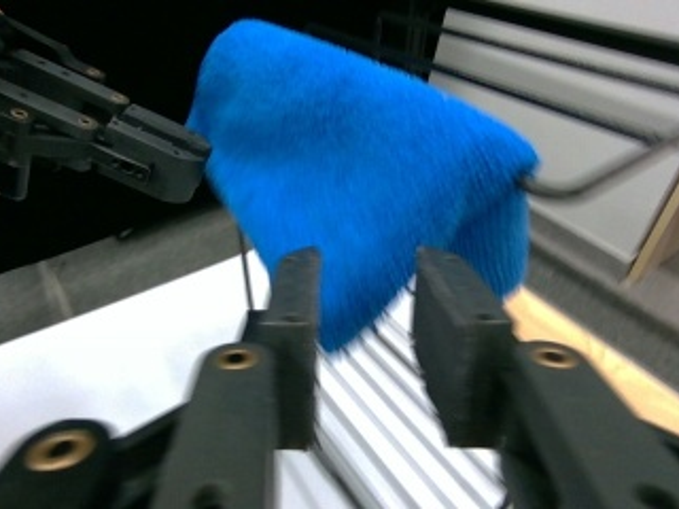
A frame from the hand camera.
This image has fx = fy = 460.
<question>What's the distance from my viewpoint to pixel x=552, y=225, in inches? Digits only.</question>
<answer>59.7</answer>
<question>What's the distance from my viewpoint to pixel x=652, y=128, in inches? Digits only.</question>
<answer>46.1</answer>
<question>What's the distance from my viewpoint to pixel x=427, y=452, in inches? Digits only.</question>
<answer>13.3</answer>
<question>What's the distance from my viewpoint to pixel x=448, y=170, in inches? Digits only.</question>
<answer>4.9</answer>
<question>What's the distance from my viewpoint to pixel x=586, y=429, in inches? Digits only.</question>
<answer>2.2</answer>
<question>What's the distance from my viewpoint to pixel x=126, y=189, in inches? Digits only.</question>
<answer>53.5</answer>
